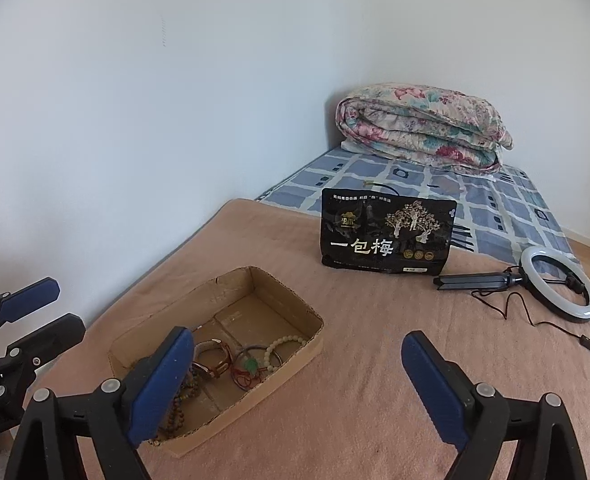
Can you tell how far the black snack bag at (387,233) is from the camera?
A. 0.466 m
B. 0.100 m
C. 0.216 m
A
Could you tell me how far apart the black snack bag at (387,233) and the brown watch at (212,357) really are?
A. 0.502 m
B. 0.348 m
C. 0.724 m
B
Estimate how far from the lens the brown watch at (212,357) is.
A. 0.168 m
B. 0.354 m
B
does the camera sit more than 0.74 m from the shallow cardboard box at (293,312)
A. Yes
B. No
B
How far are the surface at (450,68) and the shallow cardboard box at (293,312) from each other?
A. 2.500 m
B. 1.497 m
B
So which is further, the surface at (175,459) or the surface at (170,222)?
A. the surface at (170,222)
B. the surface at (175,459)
A
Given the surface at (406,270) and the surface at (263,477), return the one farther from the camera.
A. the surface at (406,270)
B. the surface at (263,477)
A
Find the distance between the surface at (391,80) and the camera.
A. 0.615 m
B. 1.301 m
B
